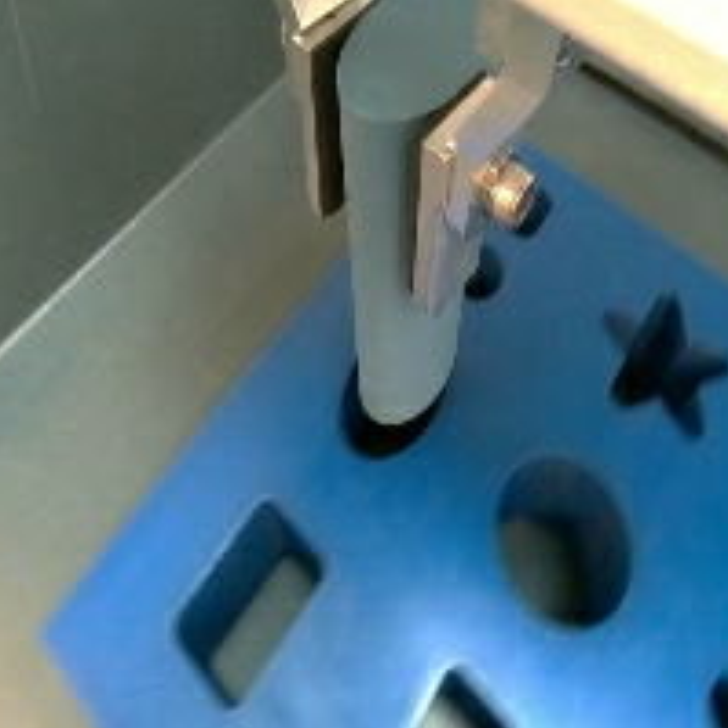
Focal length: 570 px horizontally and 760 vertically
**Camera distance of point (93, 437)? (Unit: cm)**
25 cm from the camera.

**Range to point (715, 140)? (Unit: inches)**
12 in.

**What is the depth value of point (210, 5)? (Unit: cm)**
29 cm.

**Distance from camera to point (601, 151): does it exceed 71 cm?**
No

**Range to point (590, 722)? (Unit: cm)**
Point (590, 722) sits about 16 cm away.

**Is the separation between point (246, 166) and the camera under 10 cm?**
No

